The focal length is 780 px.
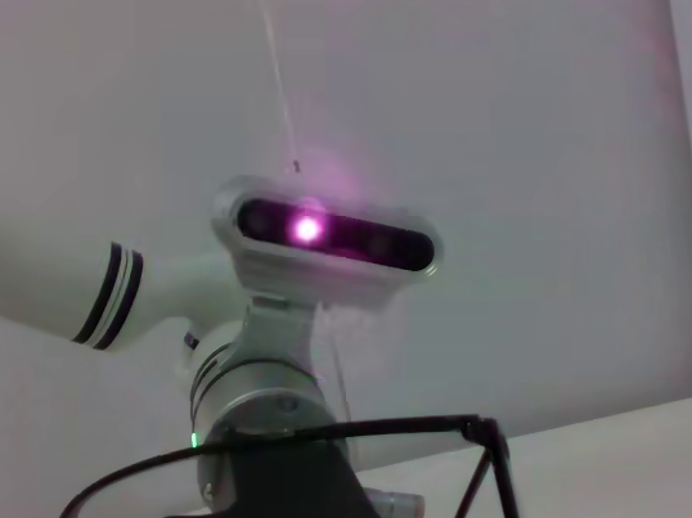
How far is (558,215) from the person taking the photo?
769 mm

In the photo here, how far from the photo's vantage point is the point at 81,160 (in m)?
0.674

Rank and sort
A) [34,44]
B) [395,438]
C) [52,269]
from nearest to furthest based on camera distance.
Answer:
[52,269], [34,44], [395,438]

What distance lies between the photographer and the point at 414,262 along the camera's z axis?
301 millimetres

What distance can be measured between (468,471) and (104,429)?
338 millimetres

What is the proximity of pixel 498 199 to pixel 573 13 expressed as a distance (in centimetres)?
18.4

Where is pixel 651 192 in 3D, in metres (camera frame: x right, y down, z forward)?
(0.303, -0.066, 0.786)

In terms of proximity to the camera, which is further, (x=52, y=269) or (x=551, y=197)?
(x=551, y=197)

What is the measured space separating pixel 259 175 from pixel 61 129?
0.563 ft

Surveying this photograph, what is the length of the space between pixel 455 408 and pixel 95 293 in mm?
493

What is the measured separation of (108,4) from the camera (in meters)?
0.658

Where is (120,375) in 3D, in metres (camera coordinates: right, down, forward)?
(-0.206, 0.107, 0.709)

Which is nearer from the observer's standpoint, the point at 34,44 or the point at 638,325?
the point at 34,44

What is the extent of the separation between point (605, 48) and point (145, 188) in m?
0.447

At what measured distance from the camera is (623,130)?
30.28 inches

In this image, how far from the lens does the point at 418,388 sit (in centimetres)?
76.6

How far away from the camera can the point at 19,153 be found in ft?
2.183

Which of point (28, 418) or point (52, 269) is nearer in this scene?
point (52, 269)

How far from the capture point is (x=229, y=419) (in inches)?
11.56

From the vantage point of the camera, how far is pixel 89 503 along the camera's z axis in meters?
0.722

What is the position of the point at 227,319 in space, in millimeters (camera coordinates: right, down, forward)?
(-58, 29, 377)

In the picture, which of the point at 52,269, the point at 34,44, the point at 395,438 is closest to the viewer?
the point at 52,269

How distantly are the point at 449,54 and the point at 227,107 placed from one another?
0.684 ft
